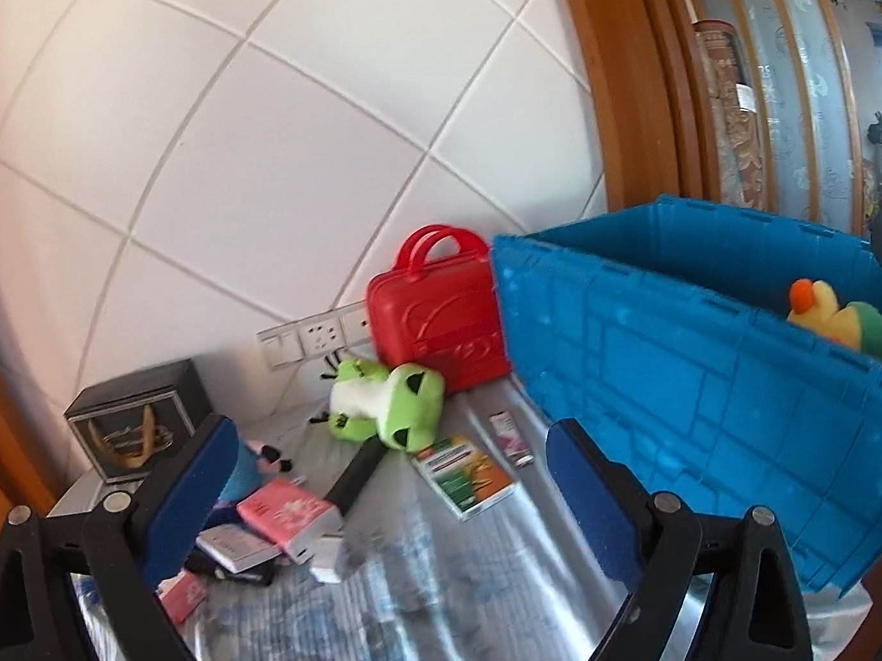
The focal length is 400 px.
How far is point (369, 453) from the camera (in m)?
0.576
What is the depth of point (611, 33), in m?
0.645
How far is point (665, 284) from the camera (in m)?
0.265
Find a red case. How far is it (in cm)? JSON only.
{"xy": [434, 315], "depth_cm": 64.0}
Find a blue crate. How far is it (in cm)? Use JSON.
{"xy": [645, 321], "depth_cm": 28.1}
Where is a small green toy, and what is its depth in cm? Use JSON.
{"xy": [398, 405], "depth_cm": 56.9}
